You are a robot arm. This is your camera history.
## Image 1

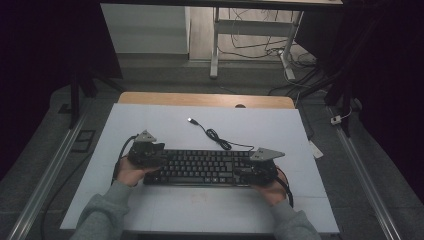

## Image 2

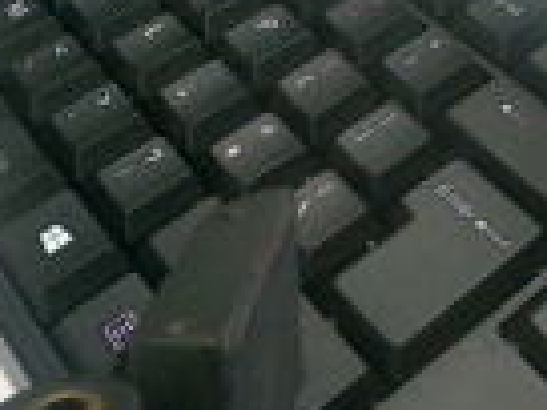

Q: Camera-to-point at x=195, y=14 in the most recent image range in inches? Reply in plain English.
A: Somewhere near 7.5 inches.
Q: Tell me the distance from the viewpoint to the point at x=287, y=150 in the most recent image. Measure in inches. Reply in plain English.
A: Maybe 6.4 inches.
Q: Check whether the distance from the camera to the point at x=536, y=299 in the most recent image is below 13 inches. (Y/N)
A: Y
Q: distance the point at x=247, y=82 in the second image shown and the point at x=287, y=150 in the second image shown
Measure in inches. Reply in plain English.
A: Just about 1.0 inches.
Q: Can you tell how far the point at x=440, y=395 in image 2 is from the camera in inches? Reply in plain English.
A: It's roughly 5.3 inches from the lens.
